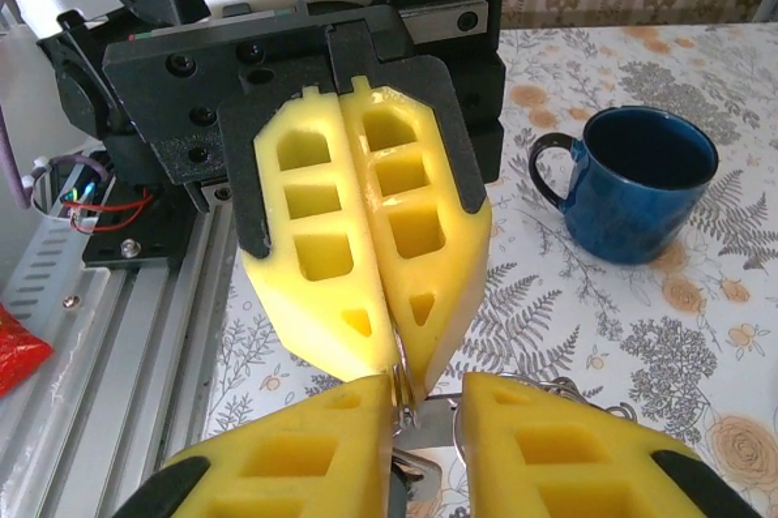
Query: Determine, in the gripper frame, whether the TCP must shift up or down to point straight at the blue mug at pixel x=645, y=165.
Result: Move down.
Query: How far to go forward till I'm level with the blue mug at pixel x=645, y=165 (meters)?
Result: Still 0.295 meters.
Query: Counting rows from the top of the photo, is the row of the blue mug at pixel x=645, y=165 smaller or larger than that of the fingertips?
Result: The row number is smaller for the blue mug at pixel x=645, y=165.
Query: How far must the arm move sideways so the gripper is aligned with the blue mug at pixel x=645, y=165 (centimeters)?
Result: 17.3 centimeters to the right or so.
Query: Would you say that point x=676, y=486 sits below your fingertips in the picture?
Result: Yes.
